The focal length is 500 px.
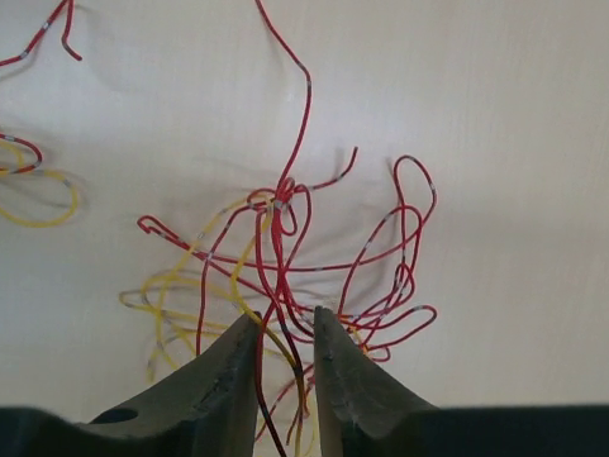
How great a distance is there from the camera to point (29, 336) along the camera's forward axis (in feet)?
0.65

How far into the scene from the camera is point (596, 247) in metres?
0.27

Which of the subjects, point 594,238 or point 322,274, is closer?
point 322,274

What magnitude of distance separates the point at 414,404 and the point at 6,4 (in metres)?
0.19

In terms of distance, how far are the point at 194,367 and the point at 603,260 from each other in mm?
252

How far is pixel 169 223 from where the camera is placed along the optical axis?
208 mm

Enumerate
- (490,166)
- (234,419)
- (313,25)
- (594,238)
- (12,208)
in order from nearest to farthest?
(234,419)
(12,208)
(313,25)
(490,166)
(594,238)

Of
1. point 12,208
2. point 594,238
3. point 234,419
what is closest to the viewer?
point 234,419

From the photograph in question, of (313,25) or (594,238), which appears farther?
(594,238)

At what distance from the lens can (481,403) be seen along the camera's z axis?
0.26 m

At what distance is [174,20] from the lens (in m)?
0.20

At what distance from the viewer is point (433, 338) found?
0.25m

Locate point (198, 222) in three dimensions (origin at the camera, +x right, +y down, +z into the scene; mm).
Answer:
(-45, -2, 211)

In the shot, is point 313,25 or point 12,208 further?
point 313,25

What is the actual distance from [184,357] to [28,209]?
0.286 ft

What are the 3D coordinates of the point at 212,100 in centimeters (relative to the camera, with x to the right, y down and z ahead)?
(-3.7, -5.1, 20.5)

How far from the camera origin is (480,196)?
0.799 feet

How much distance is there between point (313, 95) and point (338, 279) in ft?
0.27

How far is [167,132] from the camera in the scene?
0.20 m

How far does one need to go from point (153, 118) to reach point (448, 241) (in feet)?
0.48

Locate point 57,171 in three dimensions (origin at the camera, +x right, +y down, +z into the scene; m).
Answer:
(-0.095, -0.022, 0.194)

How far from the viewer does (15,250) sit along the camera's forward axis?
0.19 meters

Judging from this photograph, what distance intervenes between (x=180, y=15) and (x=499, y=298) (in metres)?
0.20
